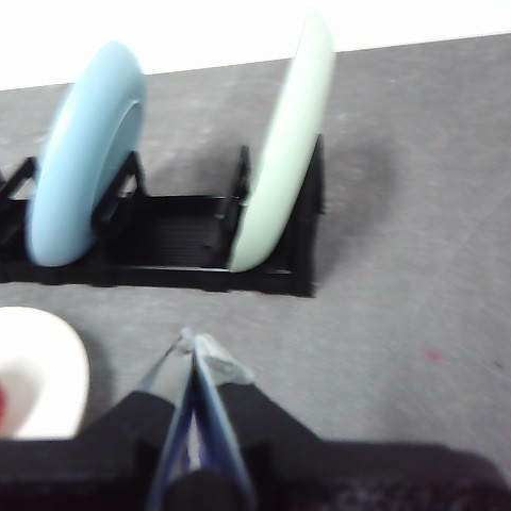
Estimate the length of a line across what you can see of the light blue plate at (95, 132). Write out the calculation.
True size ≈ 18.4 cm
Edges: (38, 264), (130, 52)
Apparent size = √((130 - 38)² + (264 - 52)²) = 231 px
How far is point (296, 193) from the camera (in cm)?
31.2
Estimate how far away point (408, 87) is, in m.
0.591
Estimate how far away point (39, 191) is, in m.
0.329
